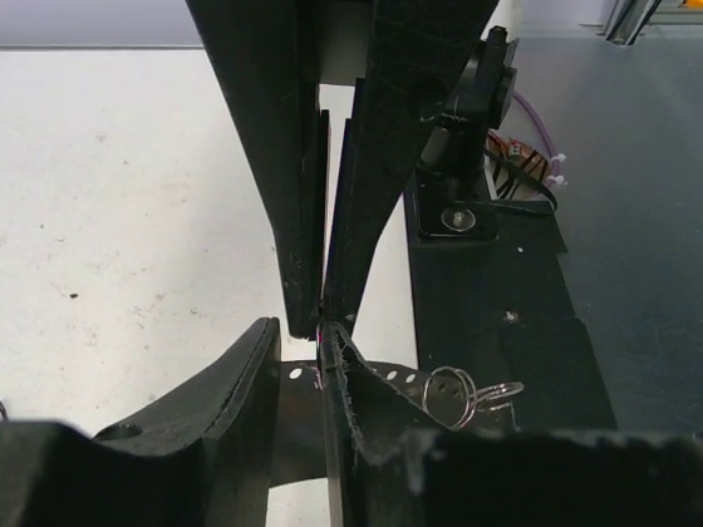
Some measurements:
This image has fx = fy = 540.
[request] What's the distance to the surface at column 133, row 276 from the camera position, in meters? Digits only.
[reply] 0.454
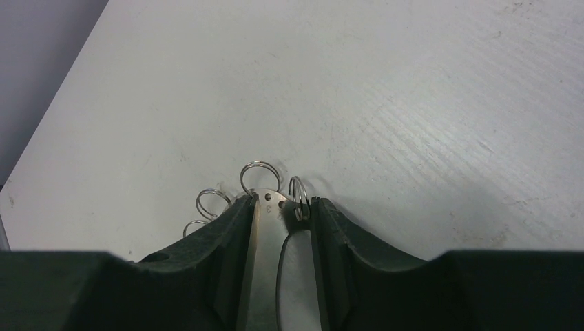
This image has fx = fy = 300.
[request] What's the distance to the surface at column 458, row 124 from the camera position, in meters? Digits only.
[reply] 0.130
